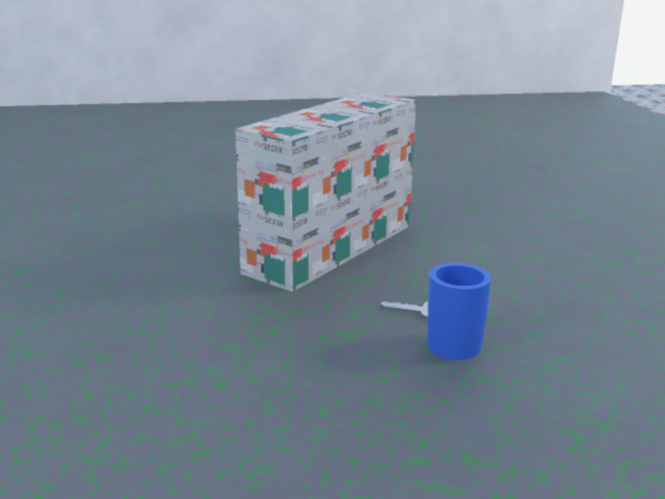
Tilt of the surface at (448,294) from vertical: 0 degrees
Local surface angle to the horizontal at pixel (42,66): 90 degrees
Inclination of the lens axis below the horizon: 23 degrees
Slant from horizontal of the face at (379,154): 90 degrees
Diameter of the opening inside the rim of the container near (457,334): 32 millimeters
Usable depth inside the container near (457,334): 51 millimeters
